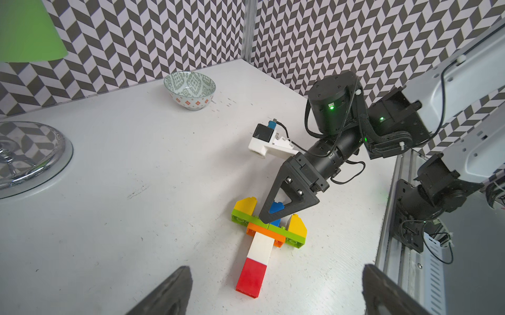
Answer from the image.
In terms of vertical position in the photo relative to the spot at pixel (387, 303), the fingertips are further up.
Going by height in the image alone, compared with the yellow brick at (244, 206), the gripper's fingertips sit lower.
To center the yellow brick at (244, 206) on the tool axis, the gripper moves 4 centimetres left and 11 centimetres down.
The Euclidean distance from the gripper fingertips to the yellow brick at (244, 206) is 21 centimetres.
